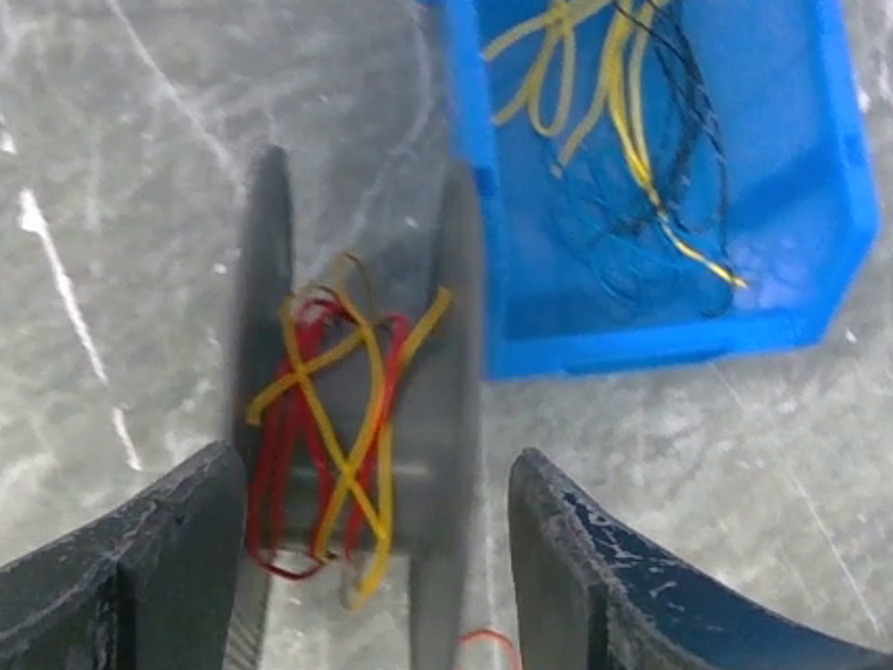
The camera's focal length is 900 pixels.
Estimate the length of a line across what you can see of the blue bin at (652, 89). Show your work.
True span ≈ 15.5 cm
Endpoints: (452, 126), (848, 53)
Span in pixels = √((848 − 452)² + (126 − 53)²) = 403 px
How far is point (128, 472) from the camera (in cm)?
41.2
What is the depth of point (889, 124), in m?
0.460
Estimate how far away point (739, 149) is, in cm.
41.4
